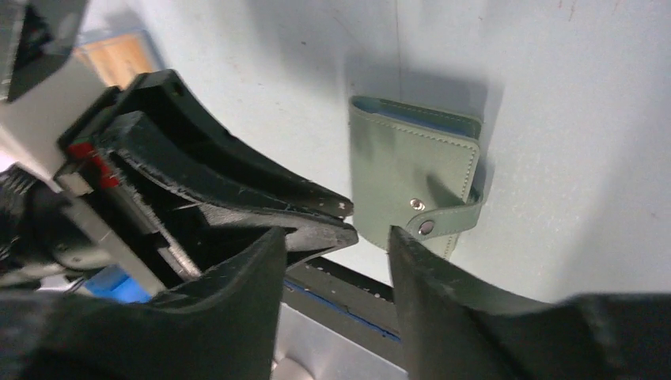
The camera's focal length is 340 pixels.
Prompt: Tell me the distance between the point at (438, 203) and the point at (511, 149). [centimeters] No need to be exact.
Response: My estimate is 5 cm.

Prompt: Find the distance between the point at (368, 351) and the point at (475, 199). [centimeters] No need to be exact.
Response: Approximately 29 cm.

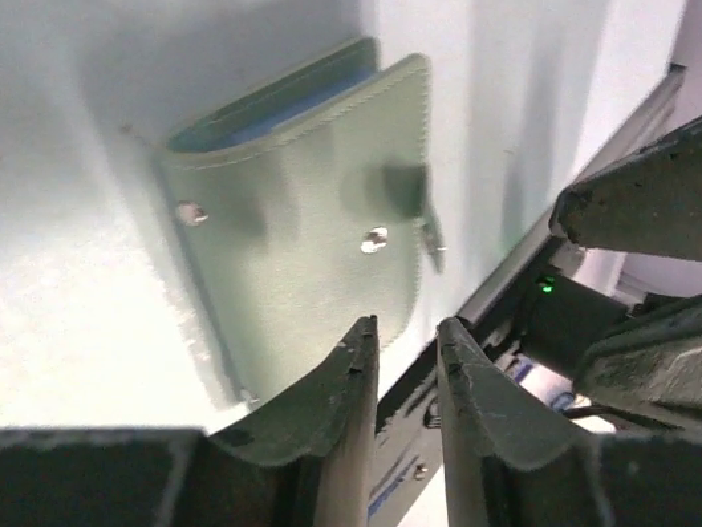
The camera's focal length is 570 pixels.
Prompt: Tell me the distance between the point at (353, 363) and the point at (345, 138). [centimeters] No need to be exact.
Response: My estimate is 7 cm.

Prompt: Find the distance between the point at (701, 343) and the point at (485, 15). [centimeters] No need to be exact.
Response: Approximately 16 cm.

